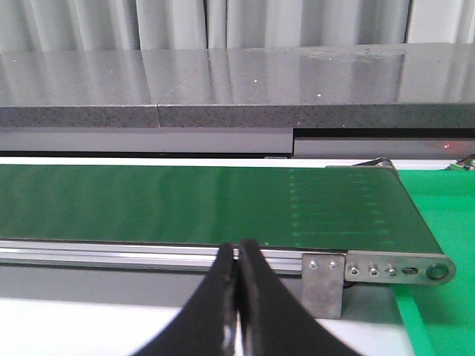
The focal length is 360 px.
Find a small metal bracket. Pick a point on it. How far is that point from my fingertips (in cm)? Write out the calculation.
Where the fingertips would meet: pixel (242, 268), depth ≈ 11.7 cm
Small metal bracket: pixel (322, 268), depth ≈ 29.3 cm
Ahead = object depth - fingertip depth = 29.3 - 11.7 = 17.6 cm
Right of the fingertips ≈ 6.5 cm
Down from the fingertips ≈ 4.7 cm
Total distance = √(ahead² + right² + down²) = √(17.6² + 6.5² + 4.7²) = 19.3 cm
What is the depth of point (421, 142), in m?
0.572
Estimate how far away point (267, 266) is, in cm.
9.6
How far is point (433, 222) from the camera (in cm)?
43.1
